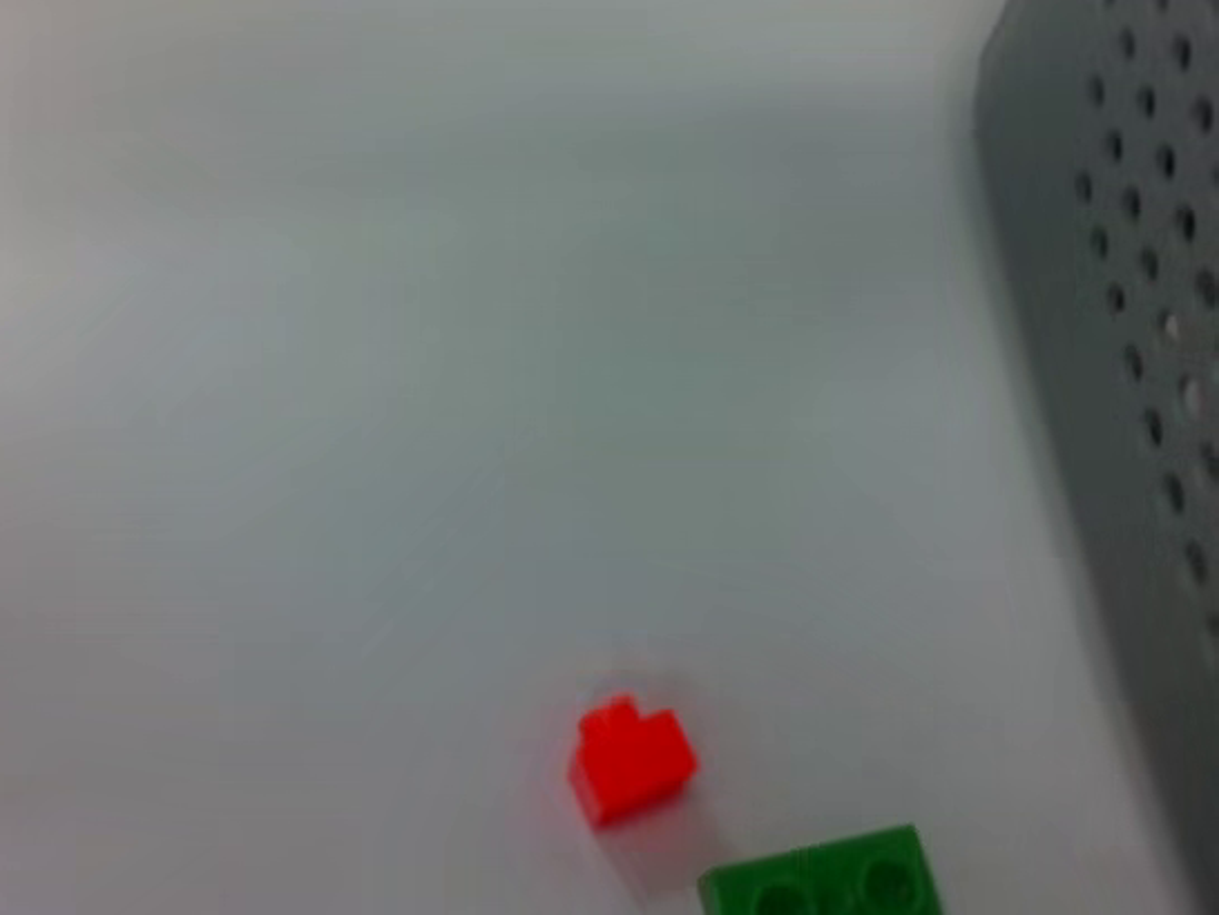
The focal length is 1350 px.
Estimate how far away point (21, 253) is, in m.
0.243
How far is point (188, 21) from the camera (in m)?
0.270
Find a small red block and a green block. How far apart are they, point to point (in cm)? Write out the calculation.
Small red block: pixel (632, 759), depth ≈ 19.5 cm
Green block: pixel (822, 882), depth ≈ 19.3 cm
Gap across the image ≈ 3.1 cm
Depth gap = 19.5 - 19.3 = 0.2 cm
Distance = sqrt(gap across the image^2 + depth gap^2) = sqrt(3.1^2 + 0.2^2) = 3.1 cm
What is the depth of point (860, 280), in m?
0.251
